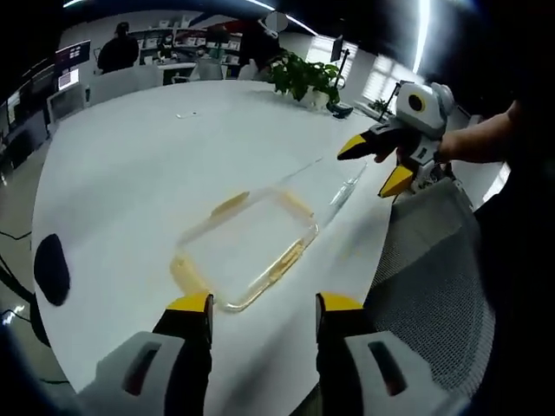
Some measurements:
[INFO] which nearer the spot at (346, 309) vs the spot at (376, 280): The spot at (346, 309).
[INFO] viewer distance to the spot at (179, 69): 86 inches.
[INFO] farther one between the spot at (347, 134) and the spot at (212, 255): The spot at (347, 134).
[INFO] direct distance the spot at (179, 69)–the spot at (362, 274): 144 inches.
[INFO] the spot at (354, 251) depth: 10 inches.
